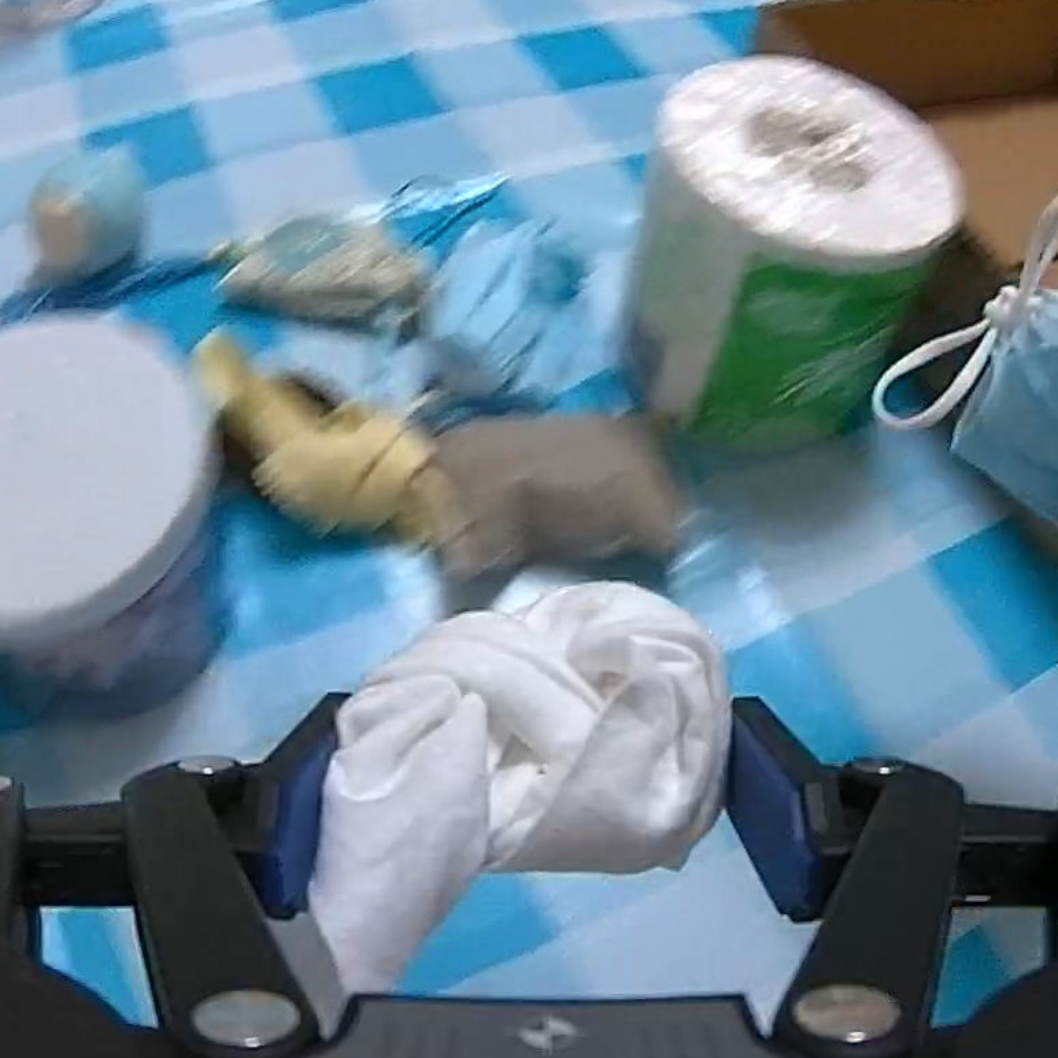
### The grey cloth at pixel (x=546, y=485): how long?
2.7 inches.

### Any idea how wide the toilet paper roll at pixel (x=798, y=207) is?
3.5 inches.

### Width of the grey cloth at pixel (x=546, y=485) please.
1.9 inches.

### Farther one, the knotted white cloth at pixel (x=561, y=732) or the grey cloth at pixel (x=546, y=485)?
The grey cloth.

